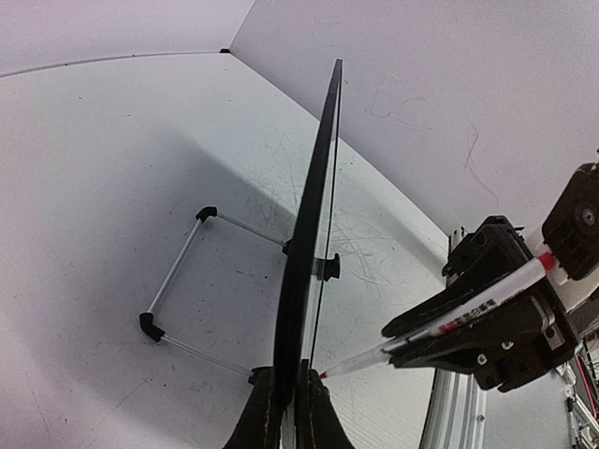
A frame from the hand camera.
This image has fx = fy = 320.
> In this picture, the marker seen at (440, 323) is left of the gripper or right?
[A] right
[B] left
A
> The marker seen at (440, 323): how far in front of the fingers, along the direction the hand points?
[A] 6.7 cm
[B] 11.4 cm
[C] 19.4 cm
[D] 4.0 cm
D
